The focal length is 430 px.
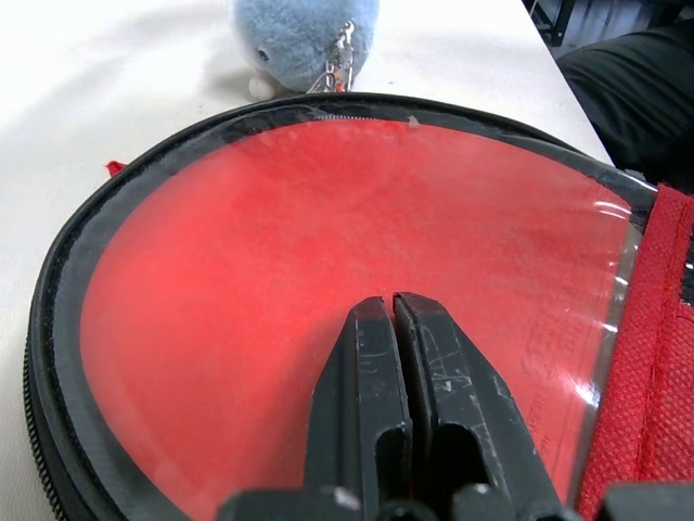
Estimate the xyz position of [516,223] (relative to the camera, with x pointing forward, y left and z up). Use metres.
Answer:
(0.136, -0.054, 0.013)

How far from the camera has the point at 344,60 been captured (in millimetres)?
207

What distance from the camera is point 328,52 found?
203 mm

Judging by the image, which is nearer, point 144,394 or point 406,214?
point 144,394

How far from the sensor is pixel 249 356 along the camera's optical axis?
0.102 metres

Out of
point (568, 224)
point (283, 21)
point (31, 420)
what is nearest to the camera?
point (31, 420)

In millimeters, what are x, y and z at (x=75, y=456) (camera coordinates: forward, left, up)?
(79, 51, -36)

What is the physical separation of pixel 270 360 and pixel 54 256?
65 mm

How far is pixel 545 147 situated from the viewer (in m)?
0.154

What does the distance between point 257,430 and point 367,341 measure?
3.5cm

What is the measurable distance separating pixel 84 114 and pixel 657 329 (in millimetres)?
249

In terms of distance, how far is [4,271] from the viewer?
14.9 centimetres

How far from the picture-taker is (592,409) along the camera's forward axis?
94 mm

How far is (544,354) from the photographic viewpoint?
0.104 metres

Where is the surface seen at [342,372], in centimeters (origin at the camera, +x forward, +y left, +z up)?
(7.0, 0.1, -1.8)

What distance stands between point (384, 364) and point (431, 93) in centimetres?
19.5

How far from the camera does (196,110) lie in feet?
0.702

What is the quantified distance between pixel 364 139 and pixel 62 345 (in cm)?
11.6

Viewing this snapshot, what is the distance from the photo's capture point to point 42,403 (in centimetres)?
8.4

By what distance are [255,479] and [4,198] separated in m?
0.162

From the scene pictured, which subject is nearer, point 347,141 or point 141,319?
point 141,319

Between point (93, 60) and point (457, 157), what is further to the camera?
point (93, 60)

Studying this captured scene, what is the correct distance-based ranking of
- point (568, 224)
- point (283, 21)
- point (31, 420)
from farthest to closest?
point (283, 21) → point (568, 224) → point (31, 420)
